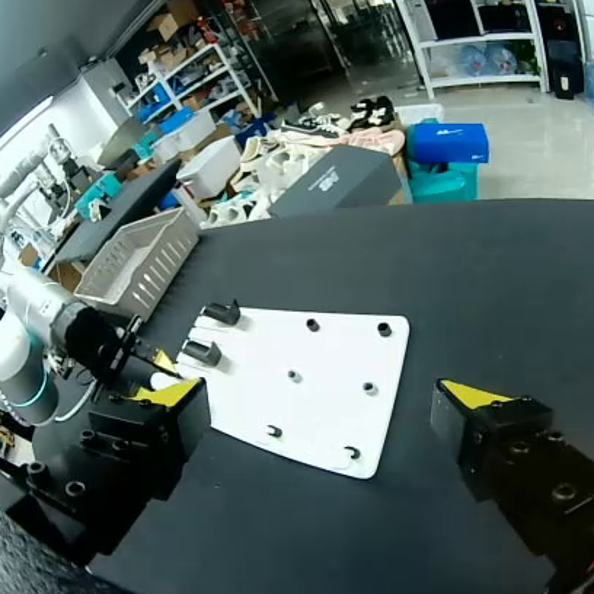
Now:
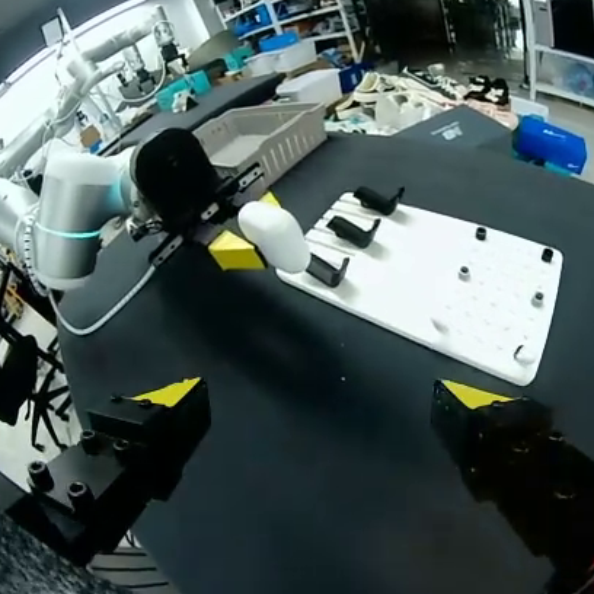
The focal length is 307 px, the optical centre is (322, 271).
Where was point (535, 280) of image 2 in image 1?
[370, 363]
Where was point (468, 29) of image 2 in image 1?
[359, 48]
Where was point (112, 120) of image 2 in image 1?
[45, 236]
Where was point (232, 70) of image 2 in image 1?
[143, 158]
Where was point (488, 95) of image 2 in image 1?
[371, 119]
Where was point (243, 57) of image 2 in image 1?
[150, 143]
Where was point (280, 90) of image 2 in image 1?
[181, 175]
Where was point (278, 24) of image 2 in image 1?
[176, 99]
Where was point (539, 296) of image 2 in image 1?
[368, 386]
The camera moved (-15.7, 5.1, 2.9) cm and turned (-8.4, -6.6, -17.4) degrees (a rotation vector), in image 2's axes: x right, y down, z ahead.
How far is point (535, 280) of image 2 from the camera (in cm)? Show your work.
In image 1: (370, 363)
Lens distortion: too large to triangulate
Depth by eye ≈ 25.4 cm
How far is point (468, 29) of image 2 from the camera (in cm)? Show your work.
In image 1: (359, 48)
Lens distortion: too large to triangulate
Depth by eye ≈ 305.1 cm
